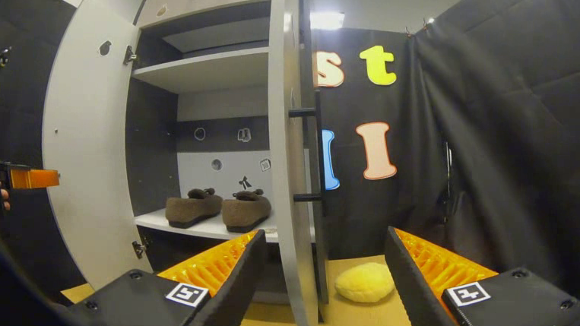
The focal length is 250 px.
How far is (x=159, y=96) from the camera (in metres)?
0.700

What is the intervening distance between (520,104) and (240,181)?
39.85 inches

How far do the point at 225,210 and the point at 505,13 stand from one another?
1192 mm

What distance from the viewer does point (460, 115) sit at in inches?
33.85

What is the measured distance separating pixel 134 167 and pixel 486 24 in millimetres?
1386

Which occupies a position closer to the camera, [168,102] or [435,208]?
[168,102]

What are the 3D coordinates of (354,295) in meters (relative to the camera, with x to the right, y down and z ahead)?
(0.163, 0.438, 0.579)

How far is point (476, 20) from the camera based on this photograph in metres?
0.619

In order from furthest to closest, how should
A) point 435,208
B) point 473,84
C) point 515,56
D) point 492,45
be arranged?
point 435,208, point 473,84, point 492,45, point 515,56

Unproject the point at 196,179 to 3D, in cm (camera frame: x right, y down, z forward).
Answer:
(-32.7, 7.4, 80.6)

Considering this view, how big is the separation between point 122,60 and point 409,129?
1.245 m

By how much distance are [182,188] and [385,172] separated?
886 millimetres

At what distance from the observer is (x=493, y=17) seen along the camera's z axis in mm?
519

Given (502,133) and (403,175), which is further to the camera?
(403,175)

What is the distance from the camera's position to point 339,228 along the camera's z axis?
43.34 inches

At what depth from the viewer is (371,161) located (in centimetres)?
109.9

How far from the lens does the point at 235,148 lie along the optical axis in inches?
30.72

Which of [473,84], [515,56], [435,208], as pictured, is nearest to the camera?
[515,56]

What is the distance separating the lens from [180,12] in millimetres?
492

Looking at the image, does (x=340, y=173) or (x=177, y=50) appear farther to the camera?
(x=340, y=173)

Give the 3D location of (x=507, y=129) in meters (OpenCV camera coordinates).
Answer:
(0.771, -0.103, 0.602)

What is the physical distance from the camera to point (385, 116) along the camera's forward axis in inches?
43.79

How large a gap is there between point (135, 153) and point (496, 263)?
1318 millimetres
